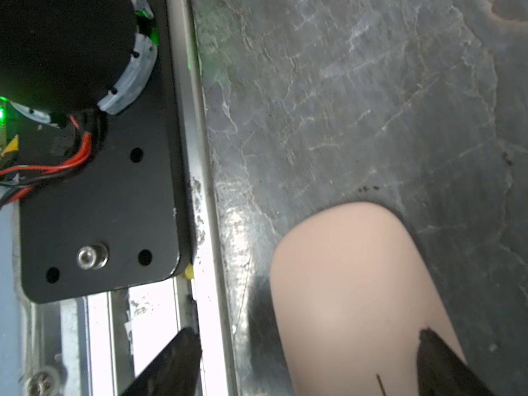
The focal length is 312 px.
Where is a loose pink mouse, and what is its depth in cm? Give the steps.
Location: (354, 272)
Opposite edges: (285, 353), (443, 306)
Span in the image = sqrt((443 - 285)^2 + (353 - 306)^2) = 165 px
Physical span: about 5.7 cm
Distance from the camera = focal length * physical span / span in the image = 312 * 5.7 / 165 = 10.8 cm
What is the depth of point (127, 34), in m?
0.128
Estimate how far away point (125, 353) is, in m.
0.131
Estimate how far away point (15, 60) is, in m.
0.097
